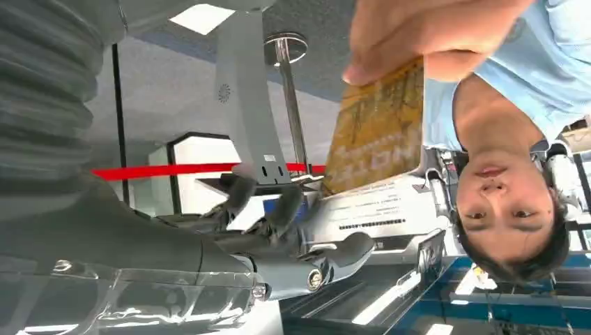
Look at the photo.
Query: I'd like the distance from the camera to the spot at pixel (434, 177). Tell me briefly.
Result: It's about 6.0 ft away.
